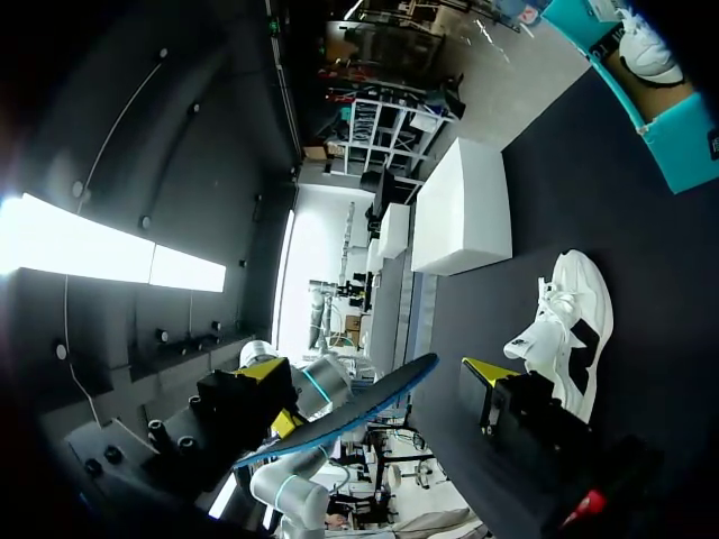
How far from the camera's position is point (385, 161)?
14.267 feet

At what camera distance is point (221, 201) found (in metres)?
3.131

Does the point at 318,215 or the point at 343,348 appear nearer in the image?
the point at 343,348

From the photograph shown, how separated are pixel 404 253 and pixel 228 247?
11.592 ft

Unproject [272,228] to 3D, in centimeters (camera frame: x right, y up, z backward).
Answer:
(-221.9, 102.2, -462.6)

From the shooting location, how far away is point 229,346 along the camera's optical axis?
3.288 meters

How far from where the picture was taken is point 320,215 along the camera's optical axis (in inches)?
193.32

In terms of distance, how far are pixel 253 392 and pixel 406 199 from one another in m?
4.198

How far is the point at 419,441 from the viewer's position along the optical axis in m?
1.721

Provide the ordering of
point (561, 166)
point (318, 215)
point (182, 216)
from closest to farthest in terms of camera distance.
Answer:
point (561, 166), point (182, 216), point (318, 215)

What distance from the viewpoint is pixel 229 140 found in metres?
2.785

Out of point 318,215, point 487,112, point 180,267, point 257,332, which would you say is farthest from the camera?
point 318,215

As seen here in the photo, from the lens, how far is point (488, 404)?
76mm

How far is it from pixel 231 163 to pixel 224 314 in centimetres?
270.6

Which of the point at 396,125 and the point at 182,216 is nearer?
the point at 182,216

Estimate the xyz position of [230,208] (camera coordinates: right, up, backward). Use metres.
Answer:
(-2.567, 1.201, -3.470)

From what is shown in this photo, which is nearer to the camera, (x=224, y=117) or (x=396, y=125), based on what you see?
(x=224, y=117)

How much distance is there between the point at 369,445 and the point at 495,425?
232.5 cm

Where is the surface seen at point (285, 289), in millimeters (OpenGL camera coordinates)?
(-1923, -273, -4759)

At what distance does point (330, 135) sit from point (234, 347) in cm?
399.4

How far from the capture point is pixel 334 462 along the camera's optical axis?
141.99 inches

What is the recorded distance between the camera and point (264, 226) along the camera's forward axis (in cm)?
459.1

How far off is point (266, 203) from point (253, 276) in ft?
5.319
